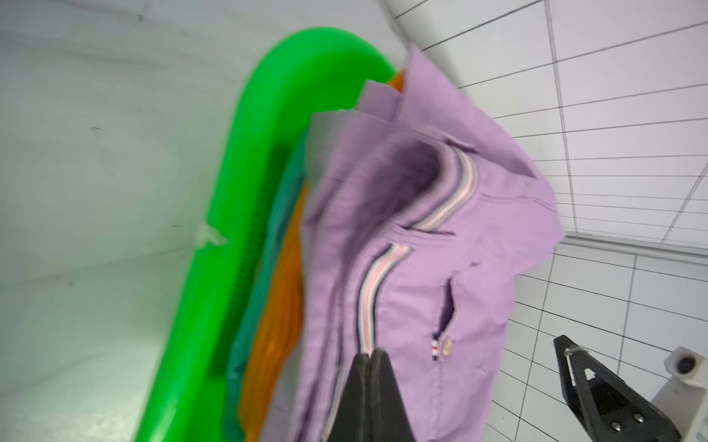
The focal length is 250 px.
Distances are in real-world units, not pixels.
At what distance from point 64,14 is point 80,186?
0.270ft

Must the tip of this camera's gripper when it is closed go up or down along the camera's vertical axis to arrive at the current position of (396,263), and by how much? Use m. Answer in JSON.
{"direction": "up", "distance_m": 0.027}

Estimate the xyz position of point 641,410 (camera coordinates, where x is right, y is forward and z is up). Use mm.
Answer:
(270, 234, -170)

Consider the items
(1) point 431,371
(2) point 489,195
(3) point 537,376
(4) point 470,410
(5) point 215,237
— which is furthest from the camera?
(3) point 537,376

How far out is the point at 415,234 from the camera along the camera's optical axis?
13.1cm

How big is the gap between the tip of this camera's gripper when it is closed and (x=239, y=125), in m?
0.101

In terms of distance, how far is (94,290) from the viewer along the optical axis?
146 millimetres

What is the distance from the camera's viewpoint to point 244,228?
0.112 metres

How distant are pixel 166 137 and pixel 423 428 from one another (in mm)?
267

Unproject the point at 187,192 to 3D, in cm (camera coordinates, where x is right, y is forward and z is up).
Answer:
(-11.9, 17.3, 1.8)

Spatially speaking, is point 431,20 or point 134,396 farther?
point 431,20

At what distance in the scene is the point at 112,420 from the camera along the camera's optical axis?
15.8 centimetres

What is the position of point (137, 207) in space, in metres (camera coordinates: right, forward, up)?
(-0.138, 0.155, 0.007)

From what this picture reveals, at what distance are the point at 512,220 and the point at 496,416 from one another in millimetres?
823

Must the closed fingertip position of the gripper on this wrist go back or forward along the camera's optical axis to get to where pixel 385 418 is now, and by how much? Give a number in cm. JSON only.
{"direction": "back", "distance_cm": 3.4}

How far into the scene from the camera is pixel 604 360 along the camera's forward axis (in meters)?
0.626

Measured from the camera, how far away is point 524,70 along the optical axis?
0.283 meters

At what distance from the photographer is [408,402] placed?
0.177m

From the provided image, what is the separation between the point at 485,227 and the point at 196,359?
178mm

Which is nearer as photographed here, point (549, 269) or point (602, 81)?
point (602, 81)

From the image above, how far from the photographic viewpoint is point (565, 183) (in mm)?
489

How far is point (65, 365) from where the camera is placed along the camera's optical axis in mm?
141

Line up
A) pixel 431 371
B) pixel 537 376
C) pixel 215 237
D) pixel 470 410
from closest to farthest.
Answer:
pixel 215 237 → pixel 431 371 → pixel 470 410 → pixel 537 376

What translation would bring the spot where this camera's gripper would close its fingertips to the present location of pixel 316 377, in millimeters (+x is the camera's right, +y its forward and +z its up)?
(-20, 23, -20)

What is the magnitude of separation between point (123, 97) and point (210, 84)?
1.95 inches

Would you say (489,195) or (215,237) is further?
(489,195)

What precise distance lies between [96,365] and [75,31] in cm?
17.7
